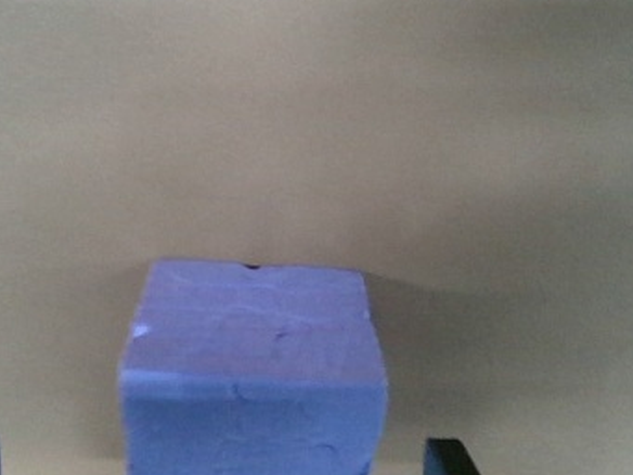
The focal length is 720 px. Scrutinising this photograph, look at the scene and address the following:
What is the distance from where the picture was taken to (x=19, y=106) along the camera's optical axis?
0.181 meters

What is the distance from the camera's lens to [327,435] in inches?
6.39

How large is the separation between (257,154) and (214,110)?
0.017 metres

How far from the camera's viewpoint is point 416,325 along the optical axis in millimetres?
221

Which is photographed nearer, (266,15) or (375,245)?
(266,15)

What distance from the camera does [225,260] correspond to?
206 millimetres

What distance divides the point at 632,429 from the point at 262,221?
0.142m

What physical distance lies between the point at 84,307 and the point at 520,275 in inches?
5.06

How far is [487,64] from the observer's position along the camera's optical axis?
0.607 ft

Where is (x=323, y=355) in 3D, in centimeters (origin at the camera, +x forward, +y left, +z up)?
(16.7, -0.1, -2.7)

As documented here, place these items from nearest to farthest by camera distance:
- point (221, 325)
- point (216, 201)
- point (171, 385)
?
point (171, 385)
point (221, 325)
point (216, 201)

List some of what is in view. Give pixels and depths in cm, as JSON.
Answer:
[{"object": "purple block", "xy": [253, 383], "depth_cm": 15.6}]

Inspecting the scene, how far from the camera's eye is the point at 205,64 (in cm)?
17.9

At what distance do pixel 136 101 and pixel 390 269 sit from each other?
0.283 feet

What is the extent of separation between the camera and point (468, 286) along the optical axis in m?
0.216

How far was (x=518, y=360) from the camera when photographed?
0.230 m

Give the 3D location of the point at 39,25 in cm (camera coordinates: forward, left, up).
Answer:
(17.2, 6.9, 5.3)

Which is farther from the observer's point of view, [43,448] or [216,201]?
[43,448]
